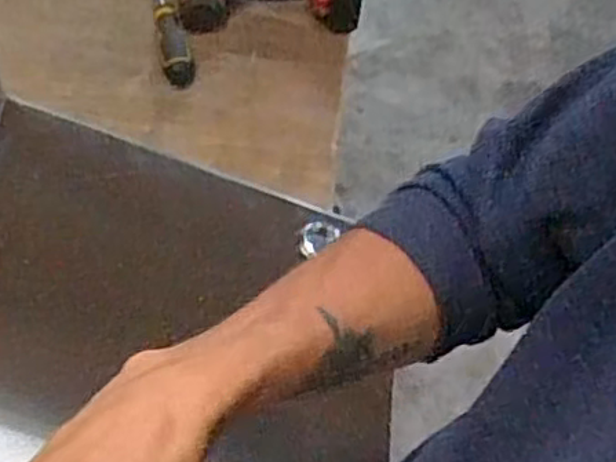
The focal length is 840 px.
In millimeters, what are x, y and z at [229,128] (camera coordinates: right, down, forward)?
(-84, -105, 889)

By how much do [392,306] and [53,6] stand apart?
28.86 inches

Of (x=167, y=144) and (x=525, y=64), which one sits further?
(x=525, y=64)

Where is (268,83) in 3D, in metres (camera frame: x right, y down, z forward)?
(-0.046, -0.157, 0.934)

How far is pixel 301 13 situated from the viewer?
97.3cm

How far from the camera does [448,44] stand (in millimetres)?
2038

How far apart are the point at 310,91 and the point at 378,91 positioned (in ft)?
3.338

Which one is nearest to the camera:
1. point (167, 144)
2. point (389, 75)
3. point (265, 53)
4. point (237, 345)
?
point (237, 345)

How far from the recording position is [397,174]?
6.287ft

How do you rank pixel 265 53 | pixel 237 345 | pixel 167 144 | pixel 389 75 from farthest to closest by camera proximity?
pixel 389 75 → pixel 265 53 → pixel 167 144 → pixel 237 345

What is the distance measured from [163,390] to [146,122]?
595 mm

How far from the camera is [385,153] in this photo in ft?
6.255

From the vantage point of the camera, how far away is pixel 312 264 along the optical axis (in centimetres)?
40.9

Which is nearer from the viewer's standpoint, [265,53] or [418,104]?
[265,53]

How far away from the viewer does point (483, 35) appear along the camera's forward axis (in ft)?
6.754

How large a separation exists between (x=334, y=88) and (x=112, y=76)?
9.44 inches

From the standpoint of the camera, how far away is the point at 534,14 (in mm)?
2089

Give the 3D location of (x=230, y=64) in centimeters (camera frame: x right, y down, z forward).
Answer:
(-8.7, -18.1, 94.0)

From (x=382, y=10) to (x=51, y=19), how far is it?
1216mm

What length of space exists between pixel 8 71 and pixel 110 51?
0.114m

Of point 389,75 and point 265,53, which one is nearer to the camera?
point 265,53

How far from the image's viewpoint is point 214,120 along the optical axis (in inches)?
35.12

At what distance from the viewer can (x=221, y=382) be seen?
328mm
